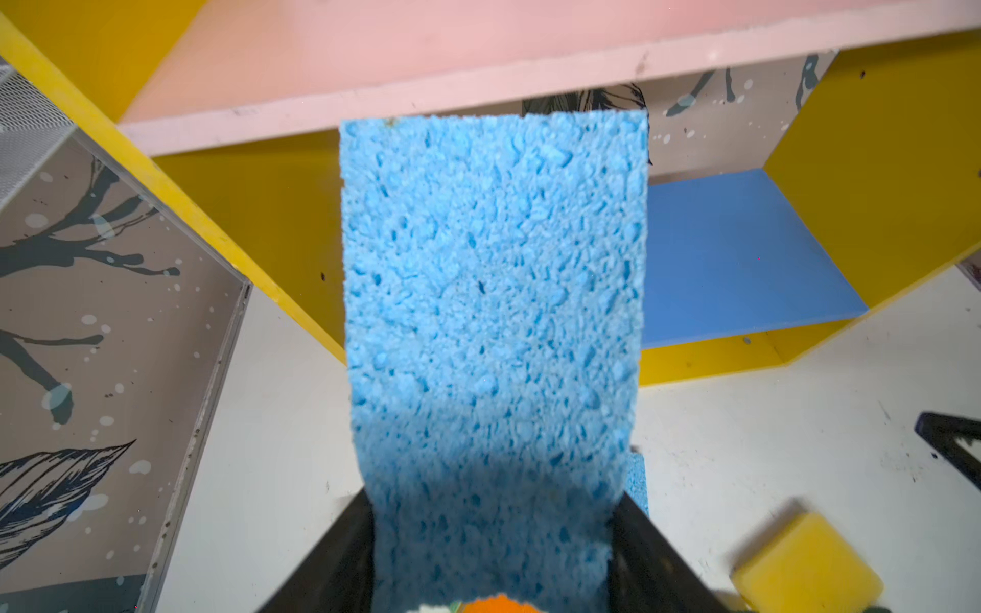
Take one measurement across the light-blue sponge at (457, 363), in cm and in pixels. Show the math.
Real span: about 6.5 cm
Edges: (348, 365), (637, 361)
Span in the image = sqrt((637 - 348)^2 + (365 - 361)^2) = 289 px
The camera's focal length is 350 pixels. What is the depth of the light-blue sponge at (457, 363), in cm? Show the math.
Distance = focal length * real span / span in the image = 350 * 6.5 / 289 = 7.9 cm
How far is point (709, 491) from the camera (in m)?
0.398
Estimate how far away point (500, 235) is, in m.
0.075
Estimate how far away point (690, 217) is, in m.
0.414
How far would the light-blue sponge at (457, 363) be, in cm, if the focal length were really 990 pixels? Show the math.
Distance = focal length * real span / span in the image = 990 * 6.5 / 289 = 22.3 cm
